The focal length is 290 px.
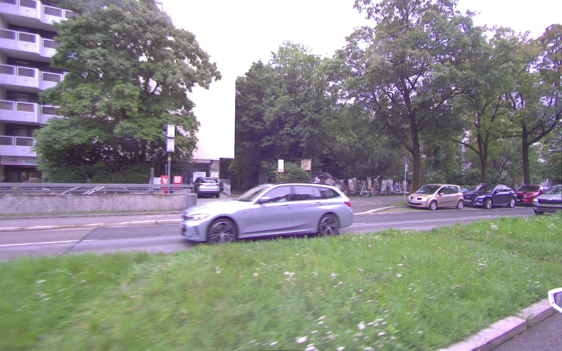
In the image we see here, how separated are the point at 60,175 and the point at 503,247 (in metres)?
21.6

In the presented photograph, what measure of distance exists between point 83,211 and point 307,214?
9827 mm

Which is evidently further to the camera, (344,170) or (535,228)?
(344,170)

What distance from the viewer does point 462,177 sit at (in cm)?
3853

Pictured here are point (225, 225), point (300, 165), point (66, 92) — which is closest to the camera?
point (225, 225)

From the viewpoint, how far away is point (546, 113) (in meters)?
27.0

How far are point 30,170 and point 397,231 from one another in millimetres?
37243

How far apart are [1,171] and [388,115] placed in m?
32.0

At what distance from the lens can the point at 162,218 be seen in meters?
10.9

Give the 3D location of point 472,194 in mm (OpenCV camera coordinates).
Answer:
(13183, 1133, 20067)

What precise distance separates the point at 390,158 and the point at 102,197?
39246mm

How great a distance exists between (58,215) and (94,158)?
423 inches

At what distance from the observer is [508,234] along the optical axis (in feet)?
22.6

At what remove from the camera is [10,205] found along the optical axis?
10.9 metres

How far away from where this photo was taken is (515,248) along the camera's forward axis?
231 inches

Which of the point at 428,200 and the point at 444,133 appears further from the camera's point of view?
the point at 444,133

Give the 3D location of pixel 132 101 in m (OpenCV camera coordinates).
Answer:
(-8.90, -4.30, 16.99)

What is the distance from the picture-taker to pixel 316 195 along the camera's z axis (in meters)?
9.05

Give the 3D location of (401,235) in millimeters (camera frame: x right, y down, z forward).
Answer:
(2665, 1249, 6473)

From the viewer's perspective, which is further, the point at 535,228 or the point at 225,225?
the point at 535,228

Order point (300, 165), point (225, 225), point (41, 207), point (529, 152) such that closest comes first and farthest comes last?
point (225, 225)
point (41, 207)
point (300, 165)
point (529, 152)

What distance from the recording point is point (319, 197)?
7.58 meters

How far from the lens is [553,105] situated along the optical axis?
24551mm
